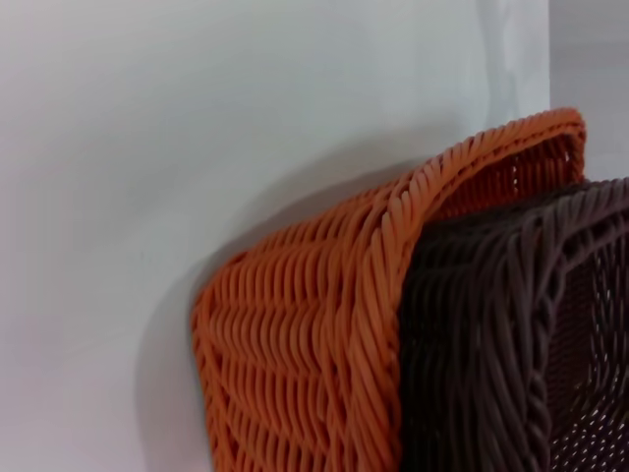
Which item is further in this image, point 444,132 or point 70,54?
point 444,132

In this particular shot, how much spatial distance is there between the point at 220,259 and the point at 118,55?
0.286 ft

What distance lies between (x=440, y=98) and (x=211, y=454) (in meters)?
0.277

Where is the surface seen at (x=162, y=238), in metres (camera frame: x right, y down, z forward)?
(-0.057, 0.000, 0.214)

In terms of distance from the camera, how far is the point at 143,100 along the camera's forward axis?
0.655ft

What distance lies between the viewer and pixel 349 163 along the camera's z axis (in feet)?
1.037

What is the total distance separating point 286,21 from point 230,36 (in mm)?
37

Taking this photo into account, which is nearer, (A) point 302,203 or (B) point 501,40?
(A) point 302,203

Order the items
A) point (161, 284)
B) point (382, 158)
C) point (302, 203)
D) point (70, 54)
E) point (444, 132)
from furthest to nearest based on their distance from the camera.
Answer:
point (444, 132) > point (382, 158) > point (302, 203) > point (161, 284) > point (70, 54)

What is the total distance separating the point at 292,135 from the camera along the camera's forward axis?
0.889 ft

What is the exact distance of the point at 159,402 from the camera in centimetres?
22.3

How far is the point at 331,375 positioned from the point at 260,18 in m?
0.152

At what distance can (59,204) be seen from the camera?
7.04 inches

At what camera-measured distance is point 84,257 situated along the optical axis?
0.188m

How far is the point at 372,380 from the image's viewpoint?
6.06 inches

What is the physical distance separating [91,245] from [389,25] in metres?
0.219

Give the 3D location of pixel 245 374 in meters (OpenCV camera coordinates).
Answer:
(-0.026, 0.047, 0.204)

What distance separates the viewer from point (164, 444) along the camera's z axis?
8.98 inches

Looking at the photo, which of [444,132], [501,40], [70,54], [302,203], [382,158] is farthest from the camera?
[501,40]

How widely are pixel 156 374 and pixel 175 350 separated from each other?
0.011 meters

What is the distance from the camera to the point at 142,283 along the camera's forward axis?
0.209 meters

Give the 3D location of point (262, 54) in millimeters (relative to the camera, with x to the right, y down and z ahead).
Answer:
(-24, -76, 247)

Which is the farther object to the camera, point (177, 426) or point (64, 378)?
point (177, 426)
